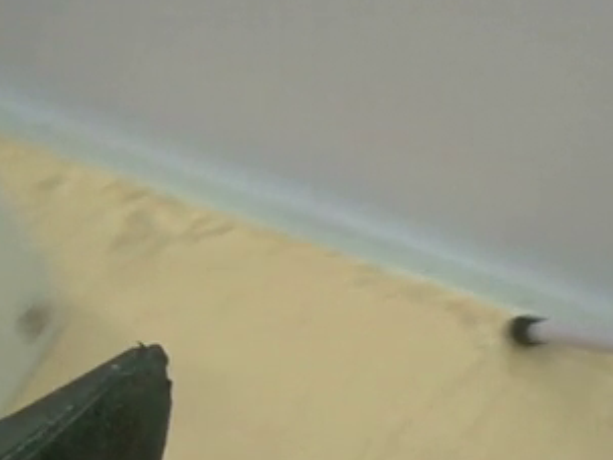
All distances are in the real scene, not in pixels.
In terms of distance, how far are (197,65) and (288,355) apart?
201mm

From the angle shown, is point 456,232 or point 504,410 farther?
point 456,232

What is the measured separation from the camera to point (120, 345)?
53.6 cm

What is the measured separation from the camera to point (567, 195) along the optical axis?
551mm

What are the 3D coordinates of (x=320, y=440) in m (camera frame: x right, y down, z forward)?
(0.009, 0.121, 0.503)

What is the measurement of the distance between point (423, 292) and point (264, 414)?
142 millimetres

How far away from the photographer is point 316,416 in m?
0.515

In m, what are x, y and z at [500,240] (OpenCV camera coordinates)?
(0.135, 0.007, 0.596)

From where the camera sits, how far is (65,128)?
667mm

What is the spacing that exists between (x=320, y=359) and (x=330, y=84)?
0.568 ft

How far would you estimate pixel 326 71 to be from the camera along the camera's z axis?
1.829 ft

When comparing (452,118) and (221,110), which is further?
(221,110)

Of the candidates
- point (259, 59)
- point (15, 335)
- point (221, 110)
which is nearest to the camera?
point (15, 335)

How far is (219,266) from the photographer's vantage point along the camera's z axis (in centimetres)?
58.4

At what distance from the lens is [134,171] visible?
643mm

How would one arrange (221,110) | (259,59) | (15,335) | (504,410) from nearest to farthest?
(15,335) < (504,410) < (259,59) < (221,110)

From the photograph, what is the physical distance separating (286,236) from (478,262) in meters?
0.135

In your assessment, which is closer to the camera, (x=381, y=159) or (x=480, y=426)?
(x=480, y=426)

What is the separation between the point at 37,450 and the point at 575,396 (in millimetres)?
489

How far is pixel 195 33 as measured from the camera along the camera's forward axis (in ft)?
1.890

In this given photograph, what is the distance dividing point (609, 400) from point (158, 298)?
11.50 inches

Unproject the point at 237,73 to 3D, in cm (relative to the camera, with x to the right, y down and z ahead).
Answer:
(-4.3, -10.1, 58.6)

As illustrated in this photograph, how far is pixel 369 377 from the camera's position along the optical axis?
536 mm
